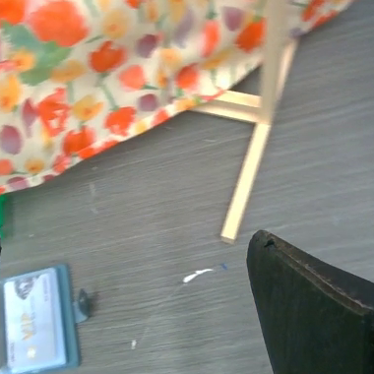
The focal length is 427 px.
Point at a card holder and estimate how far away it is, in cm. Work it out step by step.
Pixel: (34, 325)
Opposite edges: (15, 274), (36, 373)
Apparent size = √((36 - 15)² + (373 - 274)²) = 101 px
True size ≈ 10.1 cm
Depth = focal length · true size / apparent size = 427 · 10.1 / 101 = 42.7 cm
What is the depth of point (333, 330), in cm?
8.8
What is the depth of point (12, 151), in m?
0.366
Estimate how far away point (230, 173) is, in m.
0.444
